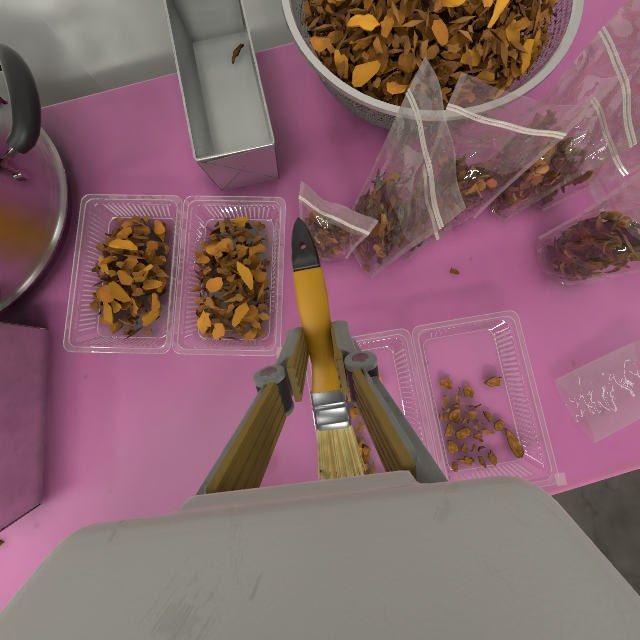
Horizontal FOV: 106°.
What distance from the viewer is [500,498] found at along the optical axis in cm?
4.0

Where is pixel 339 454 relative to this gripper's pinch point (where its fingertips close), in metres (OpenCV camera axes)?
(0.015, 0.081, 0.010)

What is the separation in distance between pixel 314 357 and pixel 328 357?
0.010 m

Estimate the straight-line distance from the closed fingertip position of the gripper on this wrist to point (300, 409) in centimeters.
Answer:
17.9

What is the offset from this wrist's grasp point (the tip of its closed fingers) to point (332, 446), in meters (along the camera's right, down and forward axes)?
(0.010, 0.076, 0.011)

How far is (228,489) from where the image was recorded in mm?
75

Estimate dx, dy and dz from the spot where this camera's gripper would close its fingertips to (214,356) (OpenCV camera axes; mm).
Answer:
(-143, 29, 155)

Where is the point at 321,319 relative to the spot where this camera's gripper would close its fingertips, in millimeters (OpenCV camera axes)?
(2, -21, 6)

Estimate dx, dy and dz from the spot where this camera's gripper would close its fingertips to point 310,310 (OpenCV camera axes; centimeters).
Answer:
(-0.7, -2.7, 0.6)

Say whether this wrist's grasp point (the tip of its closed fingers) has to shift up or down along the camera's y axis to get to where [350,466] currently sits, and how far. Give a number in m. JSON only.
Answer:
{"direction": "down", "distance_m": 0.091}

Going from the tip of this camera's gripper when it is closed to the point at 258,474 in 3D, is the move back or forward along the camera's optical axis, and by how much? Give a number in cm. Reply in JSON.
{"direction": "back", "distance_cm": 7.7}

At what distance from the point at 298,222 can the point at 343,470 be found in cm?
18.9

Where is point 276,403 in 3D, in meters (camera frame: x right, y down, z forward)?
(-0.021, 0.040, 0.116)

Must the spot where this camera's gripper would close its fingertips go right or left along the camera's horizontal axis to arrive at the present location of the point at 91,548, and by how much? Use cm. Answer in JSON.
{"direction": "left", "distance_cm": 4.2}

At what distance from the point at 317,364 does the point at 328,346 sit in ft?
0.052

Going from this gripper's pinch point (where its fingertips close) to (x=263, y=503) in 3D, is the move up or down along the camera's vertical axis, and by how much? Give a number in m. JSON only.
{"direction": "down", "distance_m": 0.017}

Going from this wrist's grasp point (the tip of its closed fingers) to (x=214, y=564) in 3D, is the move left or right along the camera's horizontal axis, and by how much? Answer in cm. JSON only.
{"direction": "left", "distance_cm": 1.7}

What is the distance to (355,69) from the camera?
263 millimetres

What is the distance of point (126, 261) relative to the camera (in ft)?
1.032

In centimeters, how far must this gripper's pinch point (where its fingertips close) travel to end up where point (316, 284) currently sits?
4.7
